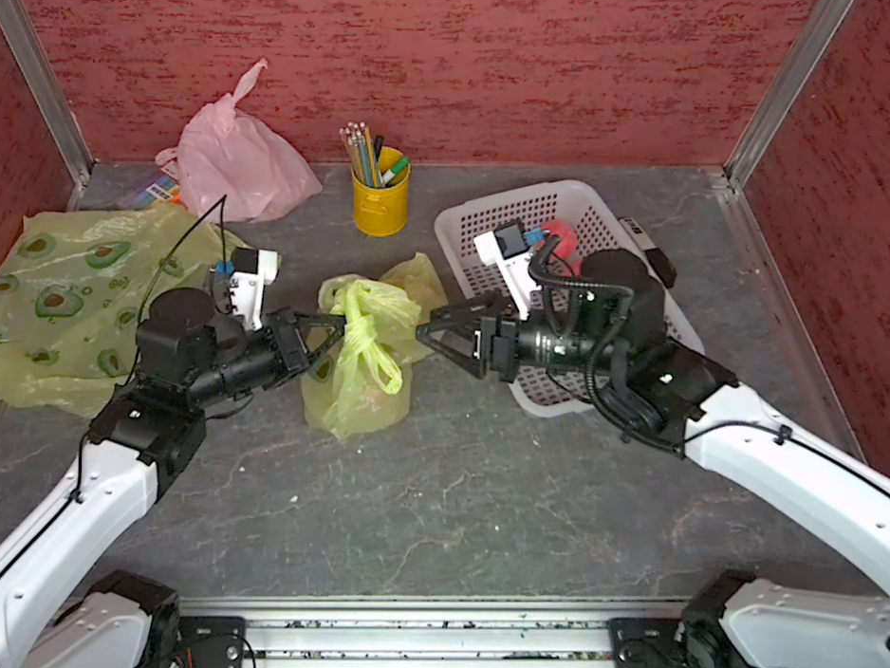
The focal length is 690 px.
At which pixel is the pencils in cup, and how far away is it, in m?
(364, 150), 1.040 m
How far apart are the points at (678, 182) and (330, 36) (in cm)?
66.2
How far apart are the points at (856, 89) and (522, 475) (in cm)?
71.9
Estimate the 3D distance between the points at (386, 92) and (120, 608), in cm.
80.7
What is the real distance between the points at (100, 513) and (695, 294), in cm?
89.9
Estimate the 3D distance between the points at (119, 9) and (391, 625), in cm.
91.2
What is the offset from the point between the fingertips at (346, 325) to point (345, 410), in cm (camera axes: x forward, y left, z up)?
1.9, 0.2, -9.8
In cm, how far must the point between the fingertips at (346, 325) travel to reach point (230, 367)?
14.5
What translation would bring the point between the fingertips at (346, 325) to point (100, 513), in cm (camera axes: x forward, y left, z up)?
-24.3, 17.3, -10.8
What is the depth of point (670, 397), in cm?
56.7
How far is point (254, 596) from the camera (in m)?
0.796
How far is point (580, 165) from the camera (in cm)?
124.0
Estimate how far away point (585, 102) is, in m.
1.149
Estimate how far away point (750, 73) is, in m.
1.116
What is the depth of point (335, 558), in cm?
82.6
